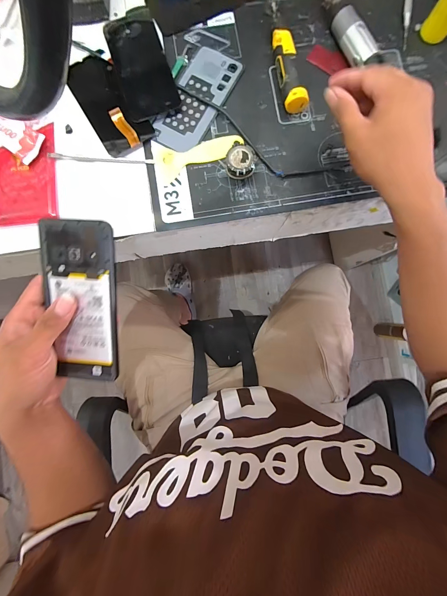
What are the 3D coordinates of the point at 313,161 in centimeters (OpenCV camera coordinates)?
(12.6, -19.0, 35.7)

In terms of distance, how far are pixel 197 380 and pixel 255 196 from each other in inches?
14.45

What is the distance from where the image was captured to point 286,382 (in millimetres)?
499

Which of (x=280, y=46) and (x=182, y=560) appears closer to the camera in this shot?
(x=182, y=560)

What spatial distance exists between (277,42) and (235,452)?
51.8 cm

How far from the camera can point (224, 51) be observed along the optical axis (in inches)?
14.53

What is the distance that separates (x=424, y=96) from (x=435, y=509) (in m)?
0.336

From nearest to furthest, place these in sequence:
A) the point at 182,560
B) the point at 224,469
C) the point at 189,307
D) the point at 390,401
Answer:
the point at 182,560 → the point at 224,469 → the point at 390,401 → the point at 189,307

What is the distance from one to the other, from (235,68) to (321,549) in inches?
20.96

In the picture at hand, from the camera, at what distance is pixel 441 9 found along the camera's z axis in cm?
33.5

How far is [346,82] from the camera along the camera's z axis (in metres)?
0.271

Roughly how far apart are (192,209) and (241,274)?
0.800 m

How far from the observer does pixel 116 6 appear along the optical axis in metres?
0.378

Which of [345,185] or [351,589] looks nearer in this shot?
[351,589]

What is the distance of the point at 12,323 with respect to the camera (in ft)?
0.813

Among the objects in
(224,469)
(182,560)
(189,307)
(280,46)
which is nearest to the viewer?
(182,560)

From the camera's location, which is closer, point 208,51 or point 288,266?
point 208,51

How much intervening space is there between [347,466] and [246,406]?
0.160m

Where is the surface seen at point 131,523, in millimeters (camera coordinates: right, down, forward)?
(-76, 186, 211)

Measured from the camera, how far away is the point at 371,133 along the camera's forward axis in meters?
0.248

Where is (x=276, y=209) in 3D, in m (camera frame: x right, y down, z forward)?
(0.073, -0.122, 0.354)

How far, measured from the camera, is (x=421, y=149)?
232 mm

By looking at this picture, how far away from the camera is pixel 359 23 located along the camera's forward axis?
1.096 ft
